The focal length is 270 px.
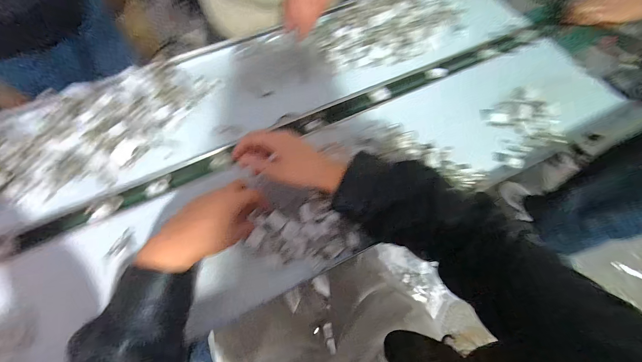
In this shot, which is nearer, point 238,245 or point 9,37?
point 238,245

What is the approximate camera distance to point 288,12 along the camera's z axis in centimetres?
54.6

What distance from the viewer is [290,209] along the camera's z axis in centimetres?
39.6

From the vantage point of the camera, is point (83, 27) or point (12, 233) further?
point (83, 27)

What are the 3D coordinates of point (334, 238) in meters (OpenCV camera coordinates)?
(0.018, 0.079, 0.378)

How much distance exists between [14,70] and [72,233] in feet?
1.99

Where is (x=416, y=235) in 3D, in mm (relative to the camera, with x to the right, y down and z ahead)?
(140, 80, 402)

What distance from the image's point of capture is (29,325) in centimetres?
35.4

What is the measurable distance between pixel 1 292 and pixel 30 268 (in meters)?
0.04

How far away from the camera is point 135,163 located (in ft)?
1.46

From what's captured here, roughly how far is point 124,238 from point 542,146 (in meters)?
0.66

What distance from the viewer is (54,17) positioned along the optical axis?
2.280 ft

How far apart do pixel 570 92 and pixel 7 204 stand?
978 millimetres

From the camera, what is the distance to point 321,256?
1.229 ft

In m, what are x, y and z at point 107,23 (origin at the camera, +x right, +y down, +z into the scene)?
(-0.595, -0.437, 0.764)

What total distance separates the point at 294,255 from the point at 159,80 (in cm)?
38.0

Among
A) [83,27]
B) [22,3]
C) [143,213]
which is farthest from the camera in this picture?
[83,27]

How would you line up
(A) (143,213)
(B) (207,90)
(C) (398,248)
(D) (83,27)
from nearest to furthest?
1. (C) (398,248)
2. (A) (143,213)
3. (B) (207,90)
4. (D) (83,27)

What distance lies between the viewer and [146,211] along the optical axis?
1.390 feet

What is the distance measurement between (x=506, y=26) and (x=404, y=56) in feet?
0.78

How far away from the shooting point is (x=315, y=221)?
1.267 ft

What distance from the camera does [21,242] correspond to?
0.40m
